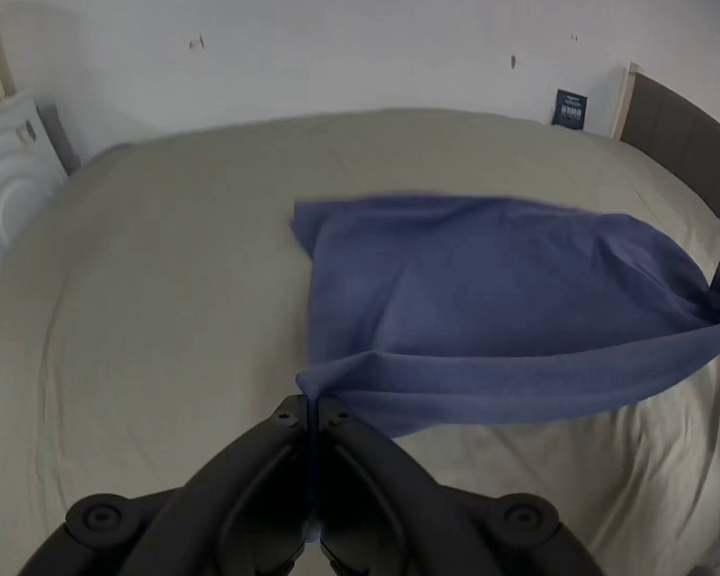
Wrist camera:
- which farther point (239, 412) or point (479, 131): Point (479, 131).
- deeper of point (497, 169) and point (134, 96): Point (134, 96).
- point (254, 37) z-depth: 0.58 m.
- point (513, 78) distance to camera: 0.74 m.
- depth reading for point (96, 217): 0.39 m.
